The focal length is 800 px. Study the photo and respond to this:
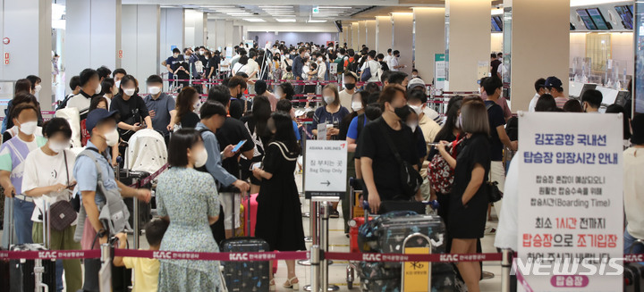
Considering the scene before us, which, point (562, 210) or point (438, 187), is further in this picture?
point (438, 187)

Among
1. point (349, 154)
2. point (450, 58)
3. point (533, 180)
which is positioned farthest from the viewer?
point (450, 58)

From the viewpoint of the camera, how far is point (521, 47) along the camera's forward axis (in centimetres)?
1523

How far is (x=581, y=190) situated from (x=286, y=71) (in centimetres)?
2584

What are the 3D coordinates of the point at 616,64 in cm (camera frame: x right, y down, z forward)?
(692, -191, 1872)

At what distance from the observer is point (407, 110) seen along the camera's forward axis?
661 centimetres

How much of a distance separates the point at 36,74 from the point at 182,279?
36.5 feet

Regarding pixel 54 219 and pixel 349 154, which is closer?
pixel 54 219

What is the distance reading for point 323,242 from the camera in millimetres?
6422

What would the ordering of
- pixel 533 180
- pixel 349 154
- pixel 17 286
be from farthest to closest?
1. pixel 349 154
2. pixel 17 286
3. pixel 533 180

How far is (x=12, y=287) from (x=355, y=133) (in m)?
3.98

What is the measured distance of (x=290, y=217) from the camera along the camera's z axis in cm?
720

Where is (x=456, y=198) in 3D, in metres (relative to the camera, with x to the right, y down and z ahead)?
(1.08, 0.42, 6.36)

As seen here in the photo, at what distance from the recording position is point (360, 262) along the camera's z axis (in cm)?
633

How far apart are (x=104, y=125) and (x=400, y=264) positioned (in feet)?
7.99

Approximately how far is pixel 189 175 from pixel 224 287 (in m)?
1.03

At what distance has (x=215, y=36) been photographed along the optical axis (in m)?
52.0

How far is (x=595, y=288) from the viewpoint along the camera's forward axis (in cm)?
474

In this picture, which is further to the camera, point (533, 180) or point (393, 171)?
point (393, 171)

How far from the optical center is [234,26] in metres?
68.2

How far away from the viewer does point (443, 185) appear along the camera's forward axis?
6.82 metres

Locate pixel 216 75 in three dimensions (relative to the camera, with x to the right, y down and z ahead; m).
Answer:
(-4.19, -2.79, 31.48)

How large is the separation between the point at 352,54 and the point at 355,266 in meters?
24.7
